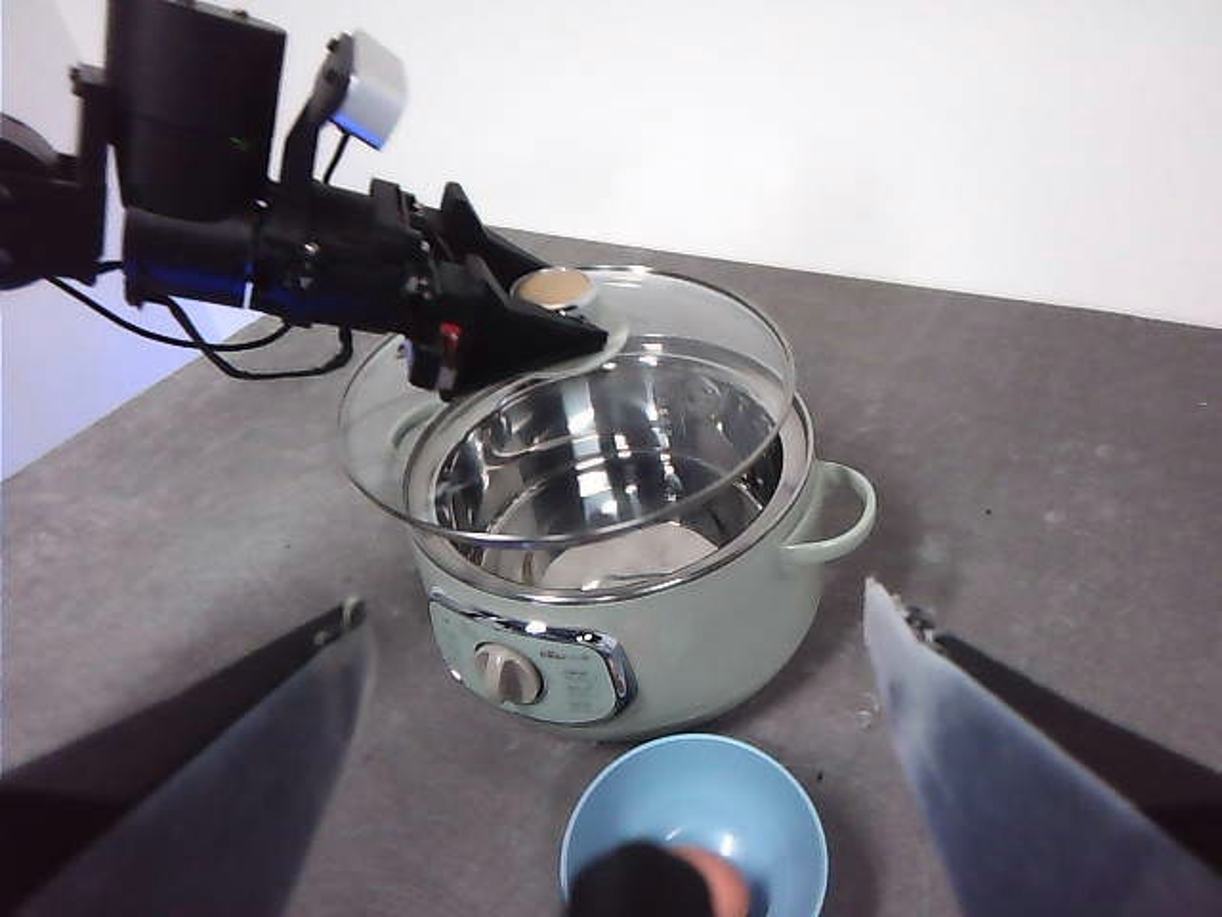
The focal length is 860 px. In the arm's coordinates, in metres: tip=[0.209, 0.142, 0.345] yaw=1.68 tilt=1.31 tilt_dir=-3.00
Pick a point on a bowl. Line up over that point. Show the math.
Bowl: at (715, 793)
Where the gripper would land: below the image
Error right in the image ≈ 0.018 m
Error up in the image ≈ 0.159 m
Image right, in the arm's axes = (cos(yaw), sin(yaw)) = (cos(1.68), sin(1.68)) = (-0.109, 0.994)
Image up, in the arm's axes = (-sin(yaw), cos(yaw)) = (-0.994, -0.109)
Move = error right × image right + error up × image up = 0.018 × (-0.109, 0.994) + 0.159 × (-0.994, -0.109) = (-0.160, 0.001) m
Target = tip + move = (0.209, 0.142) + (-0.160, 0.001) = (0.049, 0.143) m
Distance to move = √((-0.160)² + 0.001²) = 0.160 m
Lined up before moving (within 0.02 m)? 0.160 ≥ 0.02, so no
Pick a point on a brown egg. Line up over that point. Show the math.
Brown egg: at (728, 887)
Where the gripper would land: below the image
Error right in the image ≈ 0.021 m
Error up in the image ≈ 0.108 m
Image right, in the arm's axes = (cos(yaw), sin(yaw)) = (cos(1.68), sin(1.68)) = (-0.109, 0.994)
Image up, in the arm's axes = (-sin(yaw), cos(yaw)) = (-0.994, -0.109)
Move = error right × image right + error up × image up = 0.021 × (-0.109, 0.994) + 0.108 × (-0.994, -0.109) = (-0.110, 0.009) m
Target = tip + move = (0.209, 0.142) + (-0.110, 0.009) = (0.099, 0.151) m
Distance to move = √((-0.110)² + 0.009²) = 0.110 m
Lined up before moving (within 0.02 m)? 0.110 ≥ 0.02, so no
